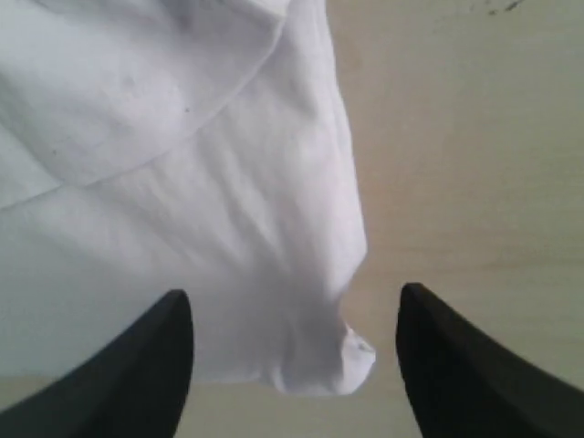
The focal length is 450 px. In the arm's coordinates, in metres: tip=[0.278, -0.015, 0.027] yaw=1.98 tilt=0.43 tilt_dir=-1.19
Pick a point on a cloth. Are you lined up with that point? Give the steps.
Cloth: at (177, 155)
Spot straight below the gripper: (329, 280)
Offset right in the picture ≈ -0.050 m
Offset up in the picture ≈ 0.036 m
Picture right, in the arm's axes = (cos(yaw), sin(yaw)) = (cos(1.98), sin(1.98)) = (-0.398, 0.917)
Picture up, in the arm's axes = (-sin(yaw), cos(yaw)) = (-0.917, -0.398)
Move = offset right · picture right + offset up · picture up = -0.050 · (-0.398, 0.917) + 0.036 · (-0.917, -0.398) = (-0.013, -0.060) m
New position = tip + move = (0.278, -0.015) + (-0.013, -0.060) = (0.265, -0.075) m
Distance to move = √((-0.013)² + (-0.060)²) = 0.061 m
Lined up (within 0.02 m)? 0.061 ≥ 0.02, so no
